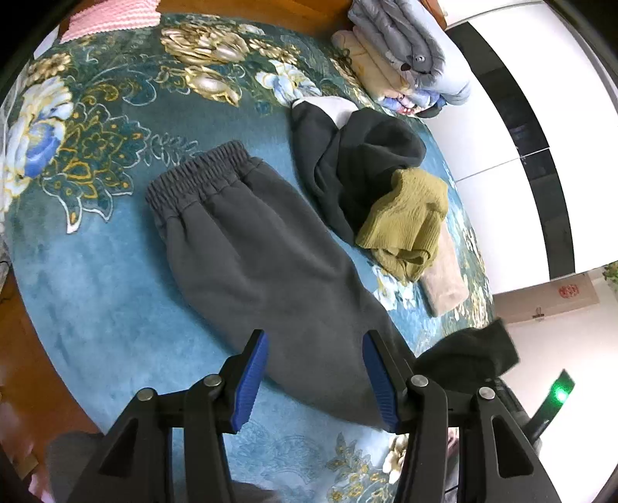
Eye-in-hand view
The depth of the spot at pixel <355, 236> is 41.8 centimeters.
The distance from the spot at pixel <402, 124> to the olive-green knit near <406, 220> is 21.3 centimeters.
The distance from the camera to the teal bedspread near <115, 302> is 16.9 centimeters.
